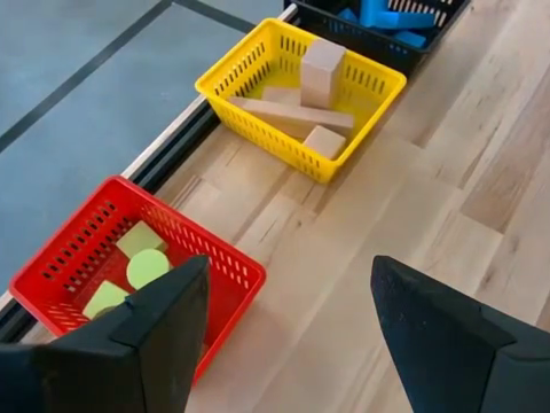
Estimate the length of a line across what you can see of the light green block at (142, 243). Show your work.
Actual size ≈ 2.8 cm
Edge pixels: (129, 256), (154, 232)
Size in pixels = √((154 - 129)² + (256 - 232)²) = 35 px
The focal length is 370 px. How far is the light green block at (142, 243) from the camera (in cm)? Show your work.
Distance = focal length · actual size / size in pixels = 370 · 2.8 / 35 = 29.6 cm
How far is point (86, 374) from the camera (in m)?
0.040
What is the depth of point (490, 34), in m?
0.405
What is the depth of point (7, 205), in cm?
129.5
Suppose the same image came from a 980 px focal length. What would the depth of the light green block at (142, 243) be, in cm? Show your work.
Distance = focal length · actual size / size in pixels = 980 · 2.8 / 35 = 78.4 cm
